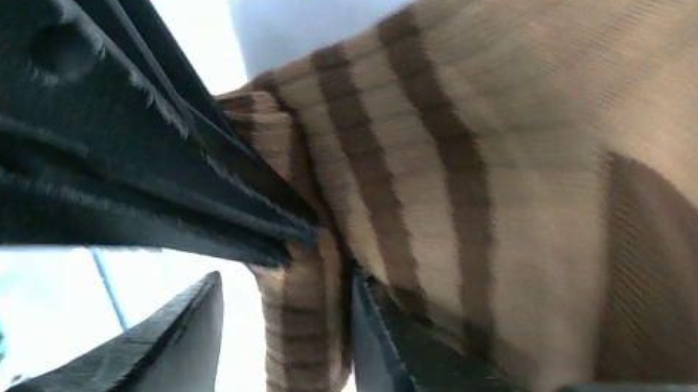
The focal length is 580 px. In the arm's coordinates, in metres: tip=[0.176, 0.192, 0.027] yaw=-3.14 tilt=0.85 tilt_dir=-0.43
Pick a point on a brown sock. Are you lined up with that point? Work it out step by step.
Brown sock: pixel (533, 151)
Spot straight below the gripper: (285, 286)
Offset right in the image ~ 0.052 m
Offset up in the image ~ 0.053 m
Image right, in the arm's axes = (cos(yaw), sin(yaw)) = (cos(-3.14), sin(-3.14)) = (-1.000, -0.002)
Image up, in the arm's axes = (-sin(yaw), cos(yaw)) = (0.002, -1.000)
Move = offset right * image right + offset up * image up = 0.052 * (-1.000, -0.002) + 0.053 * (0.002, -1.000) = (-0.052, -0.053) m
Target = tip + move = (0.176, 0.192) + (-0.052, -0.053) = (0.124, 0.139) m
Distance to move = sqrt((-0.052)**2 + (-0.053)**2) = 0.074 m
Lined up (within 0.02 m)? 0.074 >= 0.02, so no
